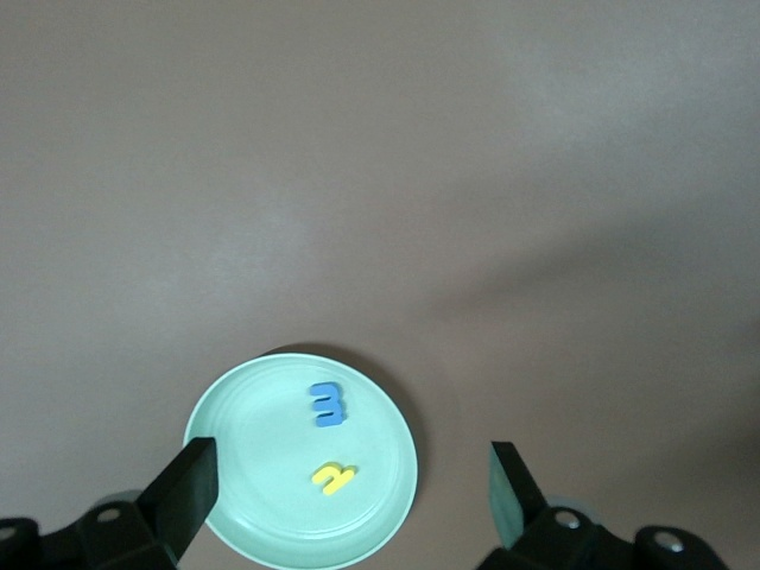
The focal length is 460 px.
Q: If the camera pans left, will the green plate @ x=226, y=416 drift toward the middle of the frame?
[1] yes
[2] no
A: 1
Q: If you guide a person facing the camera toward the green plate @ x=226, y=416 by clock directions, with 12 straight ahead, is it closer to 3 o'clock or 9 o'clock?
[1] 9 o'clock
[2] 3 o'clock
A: 2
